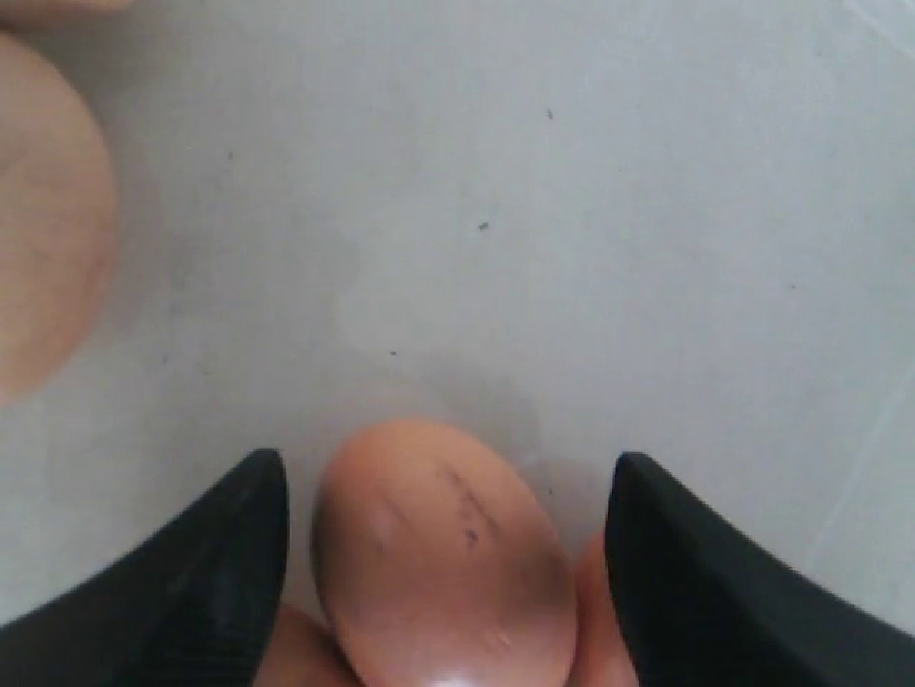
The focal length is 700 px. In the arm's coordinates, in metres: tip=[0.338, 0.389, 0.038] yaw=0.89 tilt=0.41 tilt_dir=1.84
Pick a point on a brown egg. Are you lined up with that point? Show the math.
Brown egg: at (436, 550)
Spot straight below the gripper: (452, 502)
Offset right in the picture ~ -0.005 m
Offset up in the picture ~ -0.004 m
Picture right, in the arm's axes = (cos(yaw), sin(yaw)) = (cos(0.89), sin(0.89)) = (0.629, 0.777)
Picture up, in the arm's axes = (-sin(yaw), cos(yaw)) = (-0.777, 0.629)
Move = offset right * picture right + offset up * picture up = -0.005 * (0.629, 0.777) + (-0.004) * (-0.777, 0.629) = (0.000, -0.006) m
New position = tip + move = (0.338, 0.389) + (0.000, -0.006) = (0.338, 0.383) m
Length of the move = sqrt(0.000**2 + (-0.006)**2) = 0.006 m
Lined up (within 0.02 m)? 0.006 < 0.02, so yes
